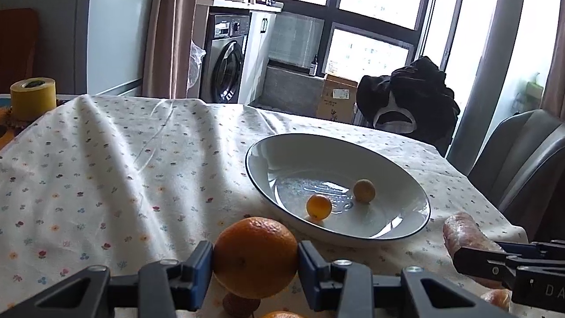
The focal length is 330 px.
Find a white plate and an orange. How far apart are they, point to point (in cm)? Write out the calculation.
White plate: pixel (291, 167), depth ≈ 39.1 cm
Orange: pixel (254, 261), depth ≈ 13.3 cm
Offset in the image plane ≈ 5.8 cm
Depth offset = 39.1 - 13.3 = 25.8 cm
Total distance = √(offset in the image plane² + depth offset²) = √(5.8² + 25.8²) = 26.4 cm
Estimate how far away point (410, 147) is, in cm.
59.1
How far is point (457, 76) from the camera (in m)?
1.570
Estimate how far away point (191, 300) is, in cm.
9.6
